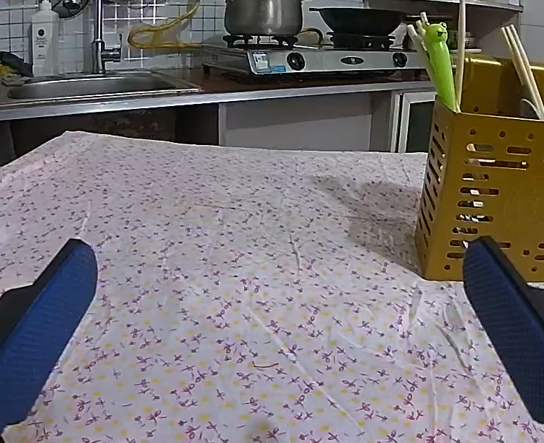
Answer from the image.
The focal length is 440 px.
- Find the depth of point (x=270, y=400). In m, please.
- I'd estimate 0.222 metres.
- distance camera the yellow utensil holder seen at (x=523, y=193)
In m, please.
- Somewhere near 0.290 metres.
- Quick one: depth of the tablecloth seen at (x=249, y=237), in m?
- About 0.385 metres.
- Can you tell how far point (x=91, y=88) is from the camera, in m?
- Maybe 1.207 metres.
- Looking at this photo, what's the depth of point (x=27, y=302), in m?
- The depth is 0.081 metres.
